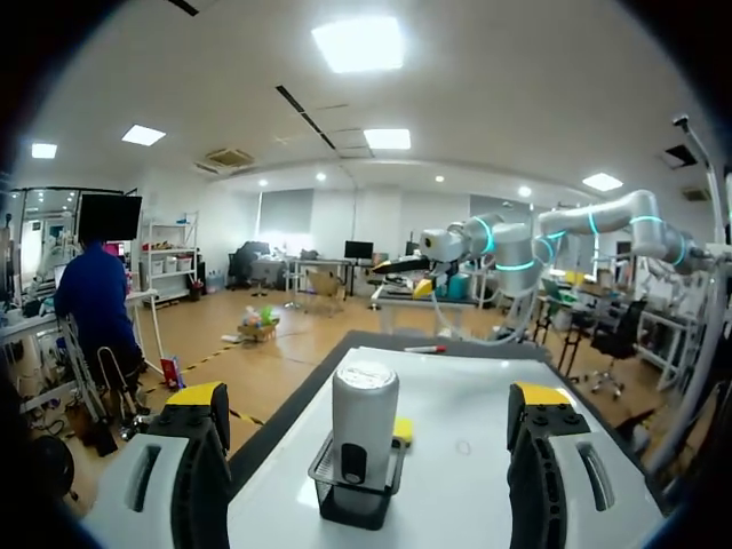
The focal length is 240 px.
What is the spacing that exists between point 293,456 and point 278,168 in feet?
15.358

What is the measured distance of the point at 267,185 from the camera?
486.5 centimetres

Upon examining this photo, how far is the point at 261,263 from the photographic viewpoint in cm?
502.8

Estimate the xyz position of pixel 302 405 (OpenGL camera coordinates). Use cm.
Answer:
(-13.1, -23.0, -40.2)

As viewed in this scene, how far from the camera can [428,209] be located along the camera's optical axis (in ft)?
16.119

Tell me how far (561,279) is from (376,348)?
484.1 cm

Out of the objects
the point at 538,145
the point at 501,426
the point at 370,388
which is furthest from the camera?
the point at 538,145

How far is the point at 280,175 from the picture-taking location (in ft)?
14.029

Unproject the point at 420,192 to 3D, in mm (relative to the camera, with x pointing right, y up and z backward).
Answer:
(1038, 1948, -4886)

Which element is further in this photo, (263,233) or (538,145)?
(263,233)

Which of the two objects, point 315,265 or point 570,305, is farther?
point 315,265

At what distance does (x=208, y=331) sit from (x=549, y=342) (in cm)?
454.6

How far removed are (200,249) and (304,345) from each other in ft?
11.393

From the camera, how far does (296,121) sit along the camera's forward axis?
2400 mm

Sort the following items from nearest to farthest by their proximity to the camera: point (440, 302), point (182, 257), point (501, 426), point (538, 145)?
1. point (501, 426)
2. point (440, 302)
3. point (538, 145)
4. point (182, 257)

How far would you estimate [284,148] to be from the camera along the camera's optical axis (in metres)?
3.180

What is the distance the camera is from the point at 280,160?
12.291ft

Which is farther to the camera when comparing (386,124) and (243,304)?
(243,304)

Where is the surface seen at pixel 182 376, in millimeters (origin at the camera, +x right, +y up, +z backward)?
(-1574, -778, -1439)

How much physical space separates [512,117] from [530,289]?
8.304ft

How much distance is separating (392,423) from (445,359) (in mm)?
519

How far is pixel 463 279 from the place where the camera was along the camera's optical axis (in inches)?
64.06

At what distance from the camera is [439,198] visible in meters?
4.857
